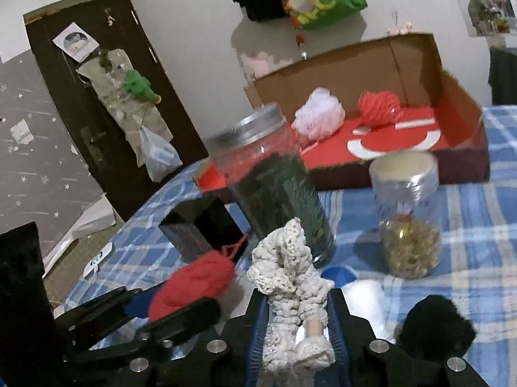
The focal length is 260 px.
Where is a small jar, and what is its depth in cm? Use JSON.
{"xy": [256, 155], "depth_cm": 15.0}
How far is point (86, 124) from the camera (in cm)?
93.4
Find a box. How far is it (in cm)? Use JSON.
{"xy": [440, 119], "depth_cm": 32.2}
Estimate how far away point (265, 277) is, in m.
0.114
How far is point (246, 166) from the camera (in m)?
0.154
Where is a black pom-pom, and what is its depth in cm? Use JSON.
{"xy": [434, 333], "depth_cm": 10.6}
